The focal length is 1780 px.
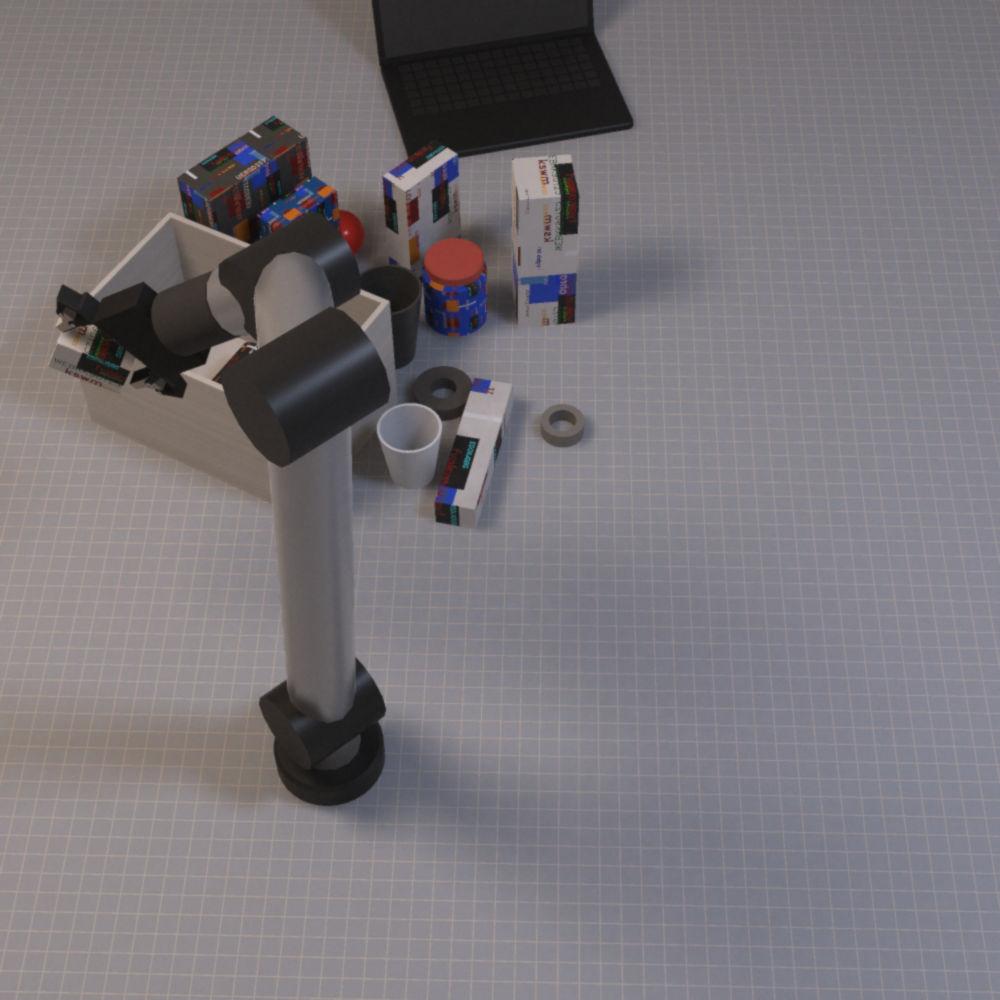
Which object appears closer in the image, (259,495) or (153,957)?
(153,957)

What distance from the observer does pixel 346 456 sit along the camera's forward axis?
1.353 meters

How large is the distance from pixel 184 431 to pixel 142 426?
0.070 m

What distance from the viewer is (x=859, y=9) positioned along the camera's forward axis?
8.429 feet

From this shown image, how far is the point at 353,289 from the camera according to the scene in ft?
5.040

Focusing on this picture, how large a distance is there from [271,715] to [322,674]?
133 millimetres

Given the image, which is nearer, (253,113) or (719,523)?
(719,523)

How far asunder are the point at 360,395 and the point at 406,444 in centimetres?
75.6

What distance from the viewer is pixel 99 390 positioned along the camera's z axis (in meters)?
2.030

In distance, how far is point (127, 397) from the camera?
2.009 metres

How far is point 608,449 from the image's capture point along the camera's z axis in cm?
206.0

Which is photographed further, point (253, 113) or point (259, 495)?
point (253, 113)

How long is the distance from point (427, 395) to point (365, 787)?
20.47 inches

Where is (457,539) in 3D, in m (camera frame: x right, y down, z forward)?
(-0.047, 0.044, 1.981)

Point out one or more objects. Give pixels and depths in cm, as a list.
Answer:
- box (421, 205): 213.4 cm
- laptop (495, 73): 246.5 cm

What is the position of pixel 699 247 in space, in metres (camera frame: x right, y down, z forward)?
(0.255, -0.322, 2.267)

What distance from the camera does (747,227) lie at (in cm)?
228.9

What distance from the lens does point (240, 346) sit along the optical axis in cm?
216.2
